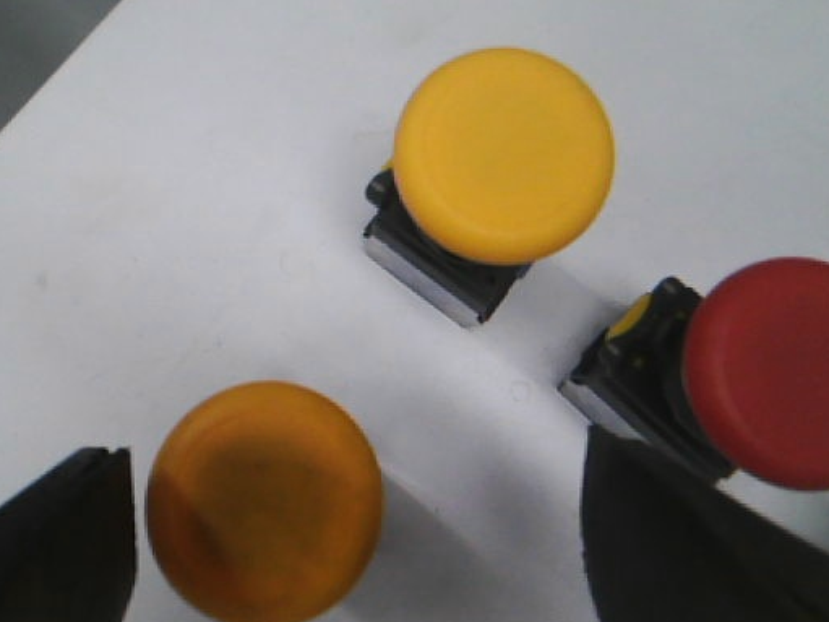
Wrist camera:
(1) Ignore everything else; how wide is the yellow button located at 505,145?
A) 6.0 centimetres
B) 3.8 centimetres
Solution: B) 3.8 centimetres
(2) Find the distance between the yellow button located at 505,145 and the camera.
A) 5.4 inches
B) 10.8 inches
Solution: A) 5.4 inches
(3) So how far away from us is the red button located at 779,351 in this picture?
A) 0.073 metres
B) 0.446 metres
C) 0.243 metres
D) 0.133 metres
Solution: D) 0.133 metres
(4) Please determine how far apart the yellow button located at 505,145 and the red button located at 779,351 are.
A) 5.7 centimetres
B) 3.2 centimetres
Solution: A) 5.7 centimetres
